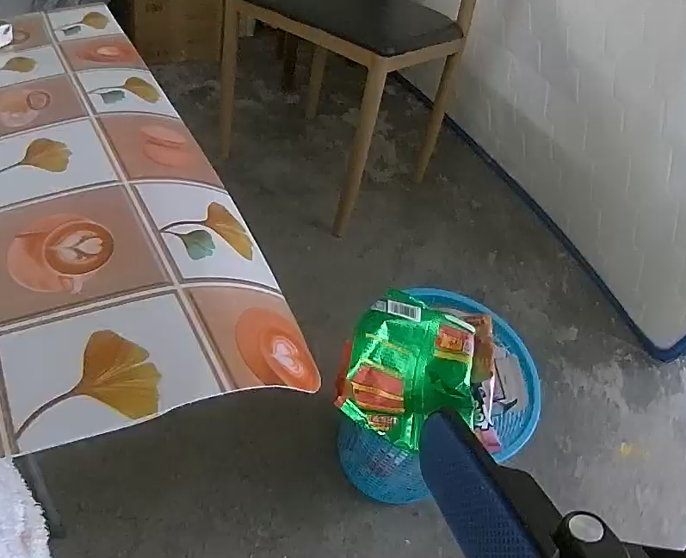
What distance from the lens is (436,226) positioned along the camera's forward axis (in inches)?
46.94

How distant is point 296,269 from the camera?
998 millimetres

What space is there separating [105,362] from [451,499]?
0.175 meters

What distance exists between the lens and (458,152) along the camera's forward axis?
1464 mm

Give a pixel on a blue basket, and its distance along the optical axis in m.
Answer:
[386, 470], 0.626 m

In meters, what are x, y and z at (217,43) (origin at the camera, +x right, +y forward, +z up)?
(-0.372, 1.558, 0.761)

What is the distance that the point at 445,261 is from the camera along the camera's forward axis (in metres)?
1.111

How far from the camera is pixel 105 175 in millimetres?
314

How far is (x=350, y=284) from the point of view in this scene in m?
1.001

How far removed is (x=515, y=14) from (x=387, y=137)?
506 mm

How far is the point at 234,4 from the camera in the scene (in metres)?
0.932

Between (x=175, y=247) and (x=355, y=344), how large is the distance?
0.358m

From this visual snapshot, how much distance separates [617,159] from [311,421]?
892mm

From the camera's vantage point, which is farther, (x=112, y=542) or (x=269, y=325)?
(x=112, y=542)

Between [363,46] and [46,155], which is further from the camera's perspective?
[363,46]

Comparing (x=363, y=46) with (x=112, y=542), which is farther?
(x=363, y=46)

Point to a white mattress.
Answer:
(639,49)

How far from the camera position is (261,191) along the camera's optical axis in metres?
1.141

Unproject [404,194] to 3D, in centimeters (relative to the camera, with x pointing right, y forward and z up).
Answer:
(15.0, 125.4, 19.8)
